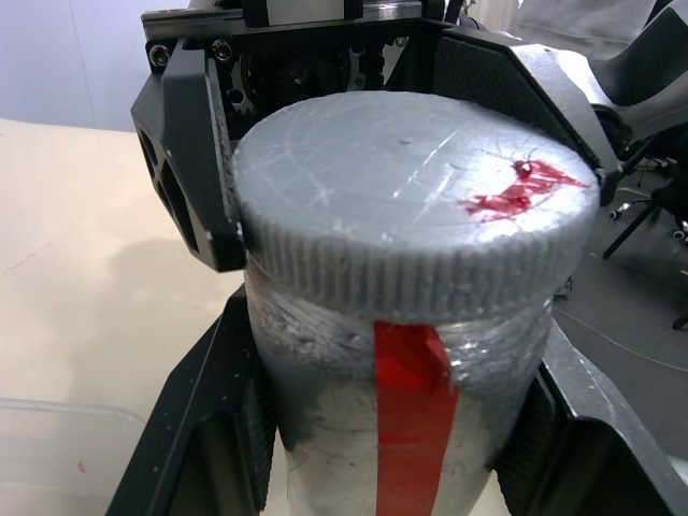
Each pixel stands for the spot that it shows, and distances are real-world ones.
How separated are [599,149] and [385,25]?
0.06 m

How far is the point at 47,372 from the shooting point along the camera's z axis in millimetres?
250

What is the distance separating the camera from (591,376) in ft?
0.20

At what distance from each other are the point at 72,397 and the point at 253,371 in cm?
22.9

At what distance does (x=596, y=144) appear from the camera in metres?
0.06

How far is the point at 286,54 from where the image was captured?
103 millimetres

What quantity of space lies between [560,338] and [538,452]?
0.02 m

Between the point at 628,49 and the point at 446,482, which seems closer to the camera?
the point at 446,482

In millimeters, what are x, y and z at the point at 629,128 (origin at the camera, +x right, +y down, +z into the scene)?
(183, -85, 268)

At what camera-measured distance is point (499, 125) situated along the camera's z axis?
2.53 inches

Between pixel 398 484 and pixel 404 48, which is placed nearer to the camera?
pixel 398 484

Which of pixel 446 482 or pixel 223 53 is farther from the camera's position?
pixel 223 53

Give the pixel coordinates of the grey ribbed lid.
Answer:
(407,183)

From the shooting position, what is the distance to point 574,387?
60 millimetres

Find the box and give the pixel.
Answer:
(60, 450)

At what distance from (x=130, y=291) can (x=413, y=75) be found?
0.29 m

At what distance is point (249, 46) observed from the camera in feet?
0.33

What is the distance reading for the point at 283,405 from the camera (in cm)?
6.6

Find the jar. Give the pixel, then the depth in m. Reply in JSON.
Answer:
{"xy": [355, 430], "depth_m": 0.059}

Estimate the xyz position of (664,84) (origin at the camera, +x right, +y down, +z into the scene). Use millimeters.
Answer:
(190, -104, 247)
